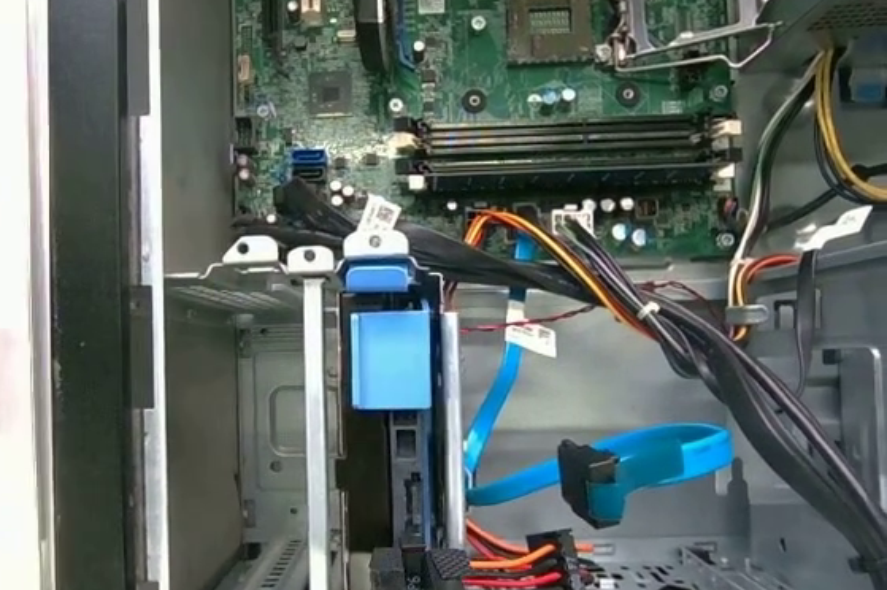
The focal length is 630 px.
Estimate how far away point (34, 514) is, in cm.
33.8
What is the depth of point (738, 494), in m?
0.260
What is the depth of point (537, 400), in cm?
32.4
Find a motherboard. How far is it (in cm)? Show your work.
Pixel: (451, 83)
Edge pixels: (235, 103), (732, 103)
Span in pixels = 732 - 235 = 497 px
Actual span ≈ 24.4 cm
Depth = focal length * actual span / span in pixels = 630 * 24.4 / 497 = 30.9 cm
